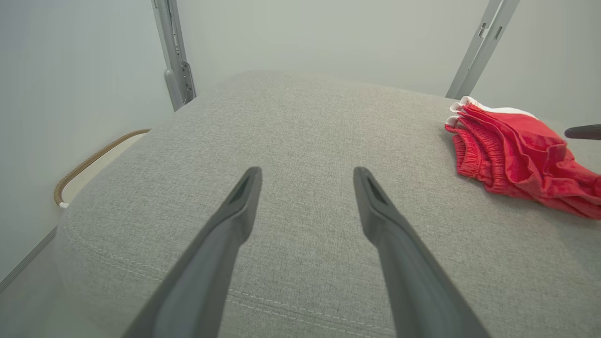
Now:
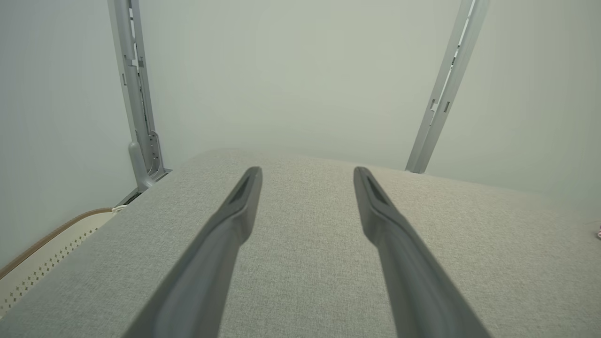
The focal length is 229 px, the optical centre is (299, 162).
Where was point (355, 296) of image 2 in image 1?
[395, 181]
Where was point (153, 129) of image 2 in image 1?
[185, 60]
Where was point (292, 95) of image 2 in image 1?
[326, 17]
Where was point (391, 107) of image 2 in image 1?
[436, 30]
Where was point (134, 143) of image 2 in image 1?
[169, 71]
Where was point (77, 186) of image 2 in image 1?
[123, 107]
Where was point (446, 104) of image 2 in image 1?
[498, 30]
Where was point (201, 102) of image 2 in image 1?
[231, 27]
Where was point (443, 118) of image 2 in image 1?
[494, 44]
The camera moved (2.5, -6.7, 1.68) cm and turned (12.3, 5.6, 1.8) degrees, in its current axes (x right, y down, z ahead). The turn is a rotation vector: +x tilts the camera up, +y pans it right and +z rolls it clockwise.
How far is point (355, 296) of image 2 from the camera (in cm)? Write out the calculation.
Match in image 1: (395, 181)
Lens distortion: small
Corrected for the turn = (395, 181) rotated by (-12.3, -5.6, -1.8) degrees = (374, 228)
Parallax in y = 228 - 296 = -68 px
Pixels from centre = 228 - 162 = 66 px
Depth = (focal length * move down - pixels from centre * move ahead) / parallax = (229 * (-6.7) - 66 * 1.68) / (-68) = (-1534.3 - 110.88) / (-68) = -1645.18 / (-68) = 24.2 cm
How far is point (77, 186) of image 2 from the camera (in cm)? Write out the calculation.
Match in image 1: (123, 107)
Lens distortion: too large to triangulate
Depth ≈ 54.5 cm
